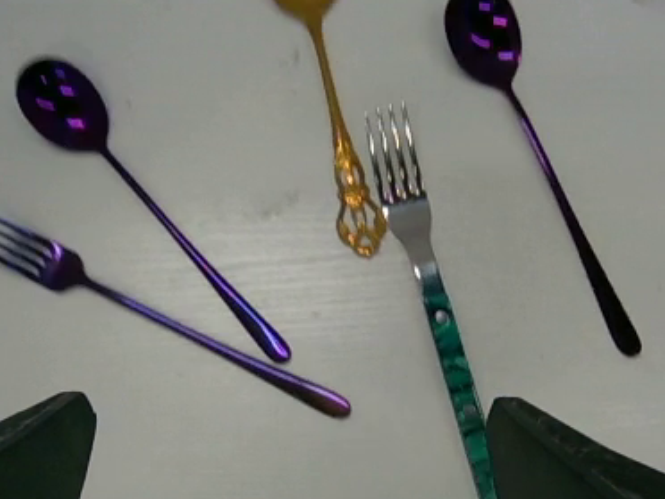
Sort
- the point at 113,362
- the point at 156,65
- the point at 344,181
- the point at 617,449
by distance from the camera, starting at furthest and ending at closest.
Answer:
the point at 156,65, the point at 344,181, the point at 113,362, the point at 617,449

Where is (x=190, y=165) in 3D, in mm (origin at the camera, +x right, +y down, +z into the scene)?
(-76, -44, 379)

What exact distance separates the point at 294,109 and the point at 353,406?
162 millimetres

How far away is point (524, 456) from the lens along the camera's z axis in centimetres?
12.1

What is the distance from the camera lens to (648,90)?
1.249 feet

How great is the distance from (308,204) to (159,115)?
9.7 centimetres

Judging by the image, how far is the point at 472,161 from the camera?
1.222 feet

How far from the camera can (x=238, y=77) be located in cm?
39.3

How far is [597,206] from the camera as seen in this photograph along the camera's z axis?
1.187 ft

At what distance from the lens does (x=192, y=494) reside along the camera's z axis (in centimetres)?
32.6

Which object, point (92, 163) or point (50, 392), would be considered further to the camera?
point (92, 163)

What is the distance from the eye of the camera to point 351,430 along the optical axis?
333 mm

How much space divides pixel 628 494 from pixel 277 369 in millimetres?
266

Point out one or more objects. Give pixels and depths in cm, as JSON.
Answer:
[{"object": "adjacent gold spoon", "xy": [322, 50], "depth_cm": 39.4}]

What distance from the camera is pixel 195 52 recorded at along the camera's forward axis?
39.9cm

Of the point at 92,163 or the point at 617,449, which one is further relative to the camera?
the point at 92,163

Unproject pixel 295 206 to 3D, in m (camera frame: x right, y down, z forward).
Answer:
(-0.019, -0.022, 0.369)

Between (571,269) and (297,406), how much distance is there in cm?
15.2
